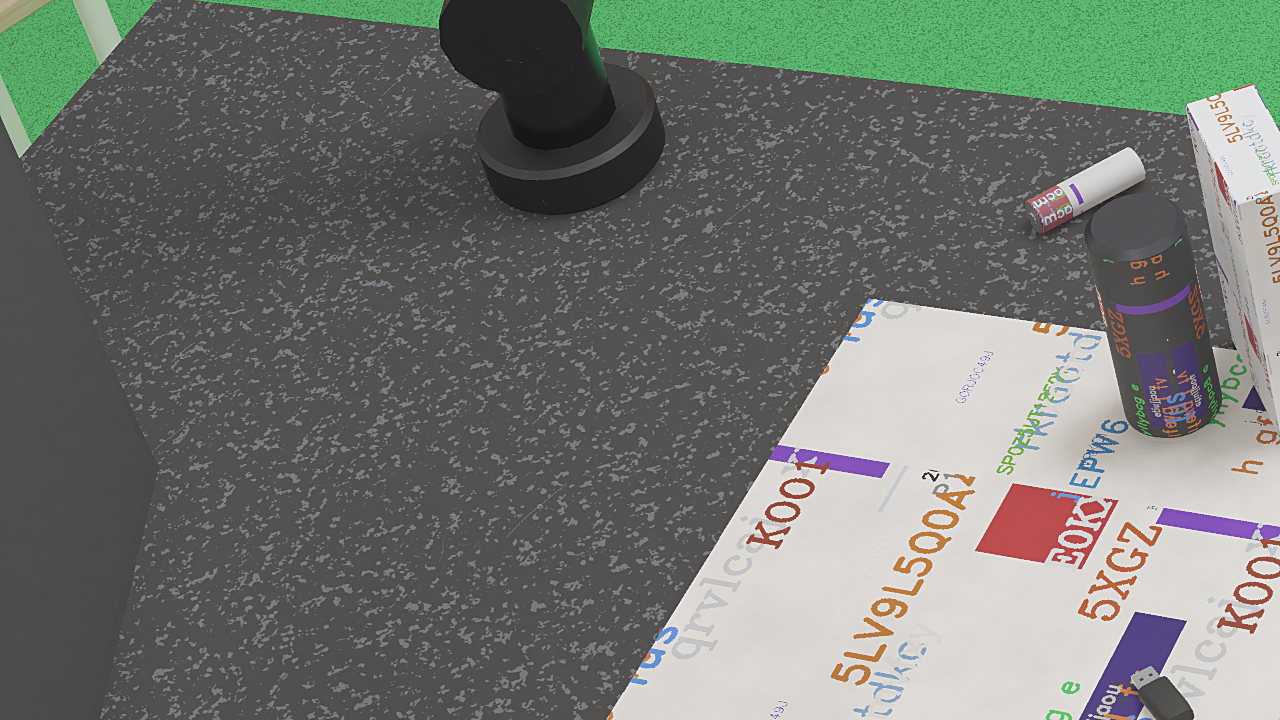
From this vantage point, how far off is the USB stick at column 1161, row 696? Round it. about 6 feet
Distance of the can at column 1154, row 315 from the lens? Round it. about 7 feet
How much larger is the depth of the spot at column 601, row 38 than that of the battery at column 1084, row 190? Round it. about 6 feet
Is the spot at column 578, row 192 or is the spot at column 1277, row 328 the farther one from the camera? the spot at column 578, row 192
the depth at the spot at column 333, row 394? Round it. about 8 feet
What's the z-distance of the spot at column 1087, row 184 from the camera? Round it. about 7 feet
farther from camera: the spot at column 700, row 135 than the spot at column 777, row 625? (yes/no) yes
